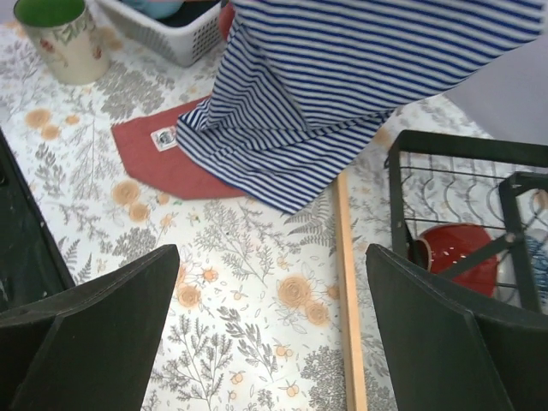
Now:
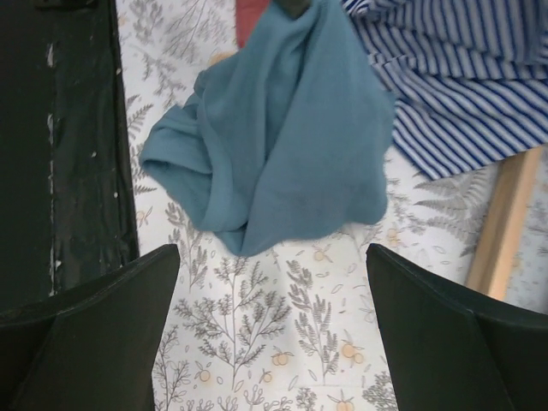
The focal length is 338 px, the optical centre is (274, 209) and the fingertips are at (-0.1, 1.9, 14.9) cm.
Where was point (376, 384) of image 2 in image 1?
[307, 364]
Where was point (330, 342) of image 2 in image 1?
[266, 350]
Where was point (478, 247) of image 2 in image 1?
[337, 246]
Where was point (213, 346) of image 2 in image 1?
[187, 392]
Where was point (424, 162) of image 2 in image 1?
[283, 205]
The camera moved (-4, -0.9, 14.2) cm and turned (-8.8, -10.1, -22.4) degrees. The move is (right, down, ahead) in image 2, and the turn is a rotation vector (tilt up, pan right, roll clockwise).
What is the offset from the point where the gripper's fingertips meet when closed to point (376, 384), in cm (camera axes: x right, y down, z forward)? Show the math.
Same point in image 1: (307, 364)
Lens distortion: small
Corrected for the turn = (307, 364) rotated by (8.8, 10.1, 22.4) degrees = (313, 320)
Disparity in y = 320 - 384 = -64 px
Pixels from centre = 320 - 209 = 111 px
Depth = (focal length * move down - pixels from centre * move ahead) / disparity = (338 * (-0.9) - 111 * 14.2) / (-64) = (-304.2 - 1576.2) / (-64) = -1880.4 / (-64) = 29.4 cm
Right of the camera ≈ 9.0 cm
Down from the camera ≈ 15.4 cm
From the fingertips = (right, down, depth) - fingertips = (9.0, 15.4, 29.4) - (-0.1, 1.9, 14.9) = (9.1, 13.5, 14.5) cm
Is that point where the fingertips would close? no
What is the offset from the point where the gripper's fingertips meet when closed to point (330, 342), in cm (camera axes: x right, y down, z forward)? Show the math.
Same point in image 1: (266, 350)
Lens distortion: small
Corrected for the turn = (266, 350) rotated by (8.8, 10.1, 22.4) degrees = (282, 292)
Disparity in y = 292 - 342 = -50 px
Pixels from centre = 292 - 209 = 83 px
Depth = (focal length * move down - pixels from centre * move ahead) / disparity = (338 * (-0.9) - 83 * 14.2) / (-50) = (-304.2 - 1178.6) / (-50) = -1482.8 / (-50) = 29.7 cm
Right of the camera = (x - centre x) * depth / focal length = (330 - 274) * 29.7 / 338 = 4.9 cm
Down from the camera = (y - centre y) * depth / focal length = (342 - 209) * 29.7 / 338 = 11.7 cm
From the fingertips = (right, down, depth) - fingertips = (4.9, 11.7, 29.7) - (-0.1, 1.9, 14.9) = (5.0, 9.8, 14.8) cm
Is that point where the fingertips would close? no
